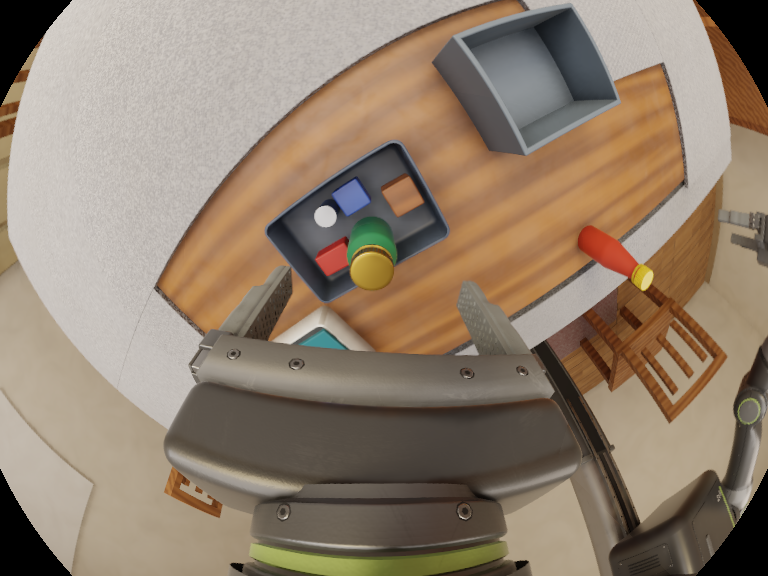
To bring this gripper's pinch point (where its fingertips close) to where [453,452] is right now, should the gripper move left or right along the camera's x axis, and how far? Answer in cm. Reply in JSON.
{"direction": "right", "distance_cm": 2.0}

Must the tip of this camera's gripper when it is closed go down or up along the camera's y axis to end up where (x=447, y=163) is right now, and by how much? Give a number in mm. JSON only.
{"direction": "up", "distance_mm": 136}

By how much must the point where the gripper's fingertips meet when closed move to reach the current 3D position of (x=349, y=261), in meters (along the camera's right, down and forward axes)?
(-0.028, -0.024, 0.072)

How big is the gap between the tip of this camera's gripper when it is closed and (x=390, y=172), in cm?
15.3

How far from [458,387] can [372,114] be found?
0.262 m

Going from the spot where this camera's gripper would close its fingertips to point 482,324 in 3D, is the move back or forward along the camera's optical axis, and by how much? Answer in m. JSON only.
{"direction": "back", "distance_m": 0.036}

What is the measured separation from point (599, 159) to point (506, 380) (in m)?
0.379

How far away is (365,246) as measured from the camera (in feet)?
0.710

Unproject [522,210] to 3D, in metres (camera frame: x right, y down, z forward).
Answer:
(0.176, -0.098, 0.282)

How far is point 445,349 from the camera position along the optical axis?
0.399 metres

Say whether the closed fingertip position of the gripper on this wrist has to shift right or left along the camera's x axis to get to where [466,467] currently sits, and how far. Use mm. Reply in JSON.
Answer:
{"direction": "right", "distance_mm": 22}

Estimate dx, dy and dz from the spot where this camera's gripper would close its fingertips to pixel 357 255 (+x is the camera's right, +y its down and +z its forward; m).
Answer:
(-0.017, -0.025, 0.042)

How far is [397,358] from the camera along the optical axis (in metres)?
0.075

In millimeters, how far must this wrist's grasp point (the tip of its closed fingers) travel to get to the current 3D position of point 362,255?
49

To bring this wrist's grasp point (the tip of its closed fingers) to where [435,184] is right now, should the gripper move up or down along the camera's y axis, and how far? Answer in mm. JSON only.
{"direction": "up", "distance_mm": 114}

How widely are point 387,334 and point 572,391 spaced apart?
63.9 centimetres

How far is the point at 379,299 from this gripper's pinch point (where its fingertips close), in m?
0.179

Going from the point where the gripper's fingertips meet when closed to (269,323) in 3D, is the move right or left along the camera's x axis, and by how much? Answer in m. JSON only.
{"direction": "left", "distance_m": 0.055}

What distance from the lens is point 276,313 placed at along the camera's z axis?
0.131m

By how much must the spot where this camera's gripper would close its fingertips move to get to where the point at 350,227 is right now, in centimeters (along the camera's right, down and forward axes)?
(-3.4, -6.8, 12.1)
